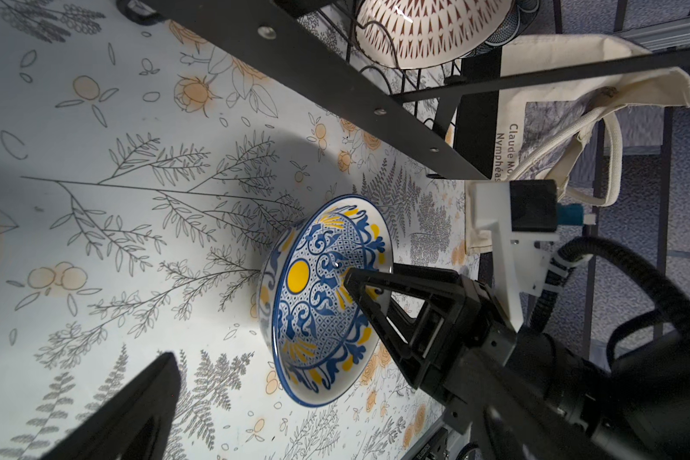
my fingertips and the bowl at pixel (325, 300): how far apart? I'd put it at 13.5 centimeters.
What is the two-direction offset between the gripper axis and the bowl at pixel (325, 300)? It's 0.5 centimeters to the right and 8.2 centimeters down.
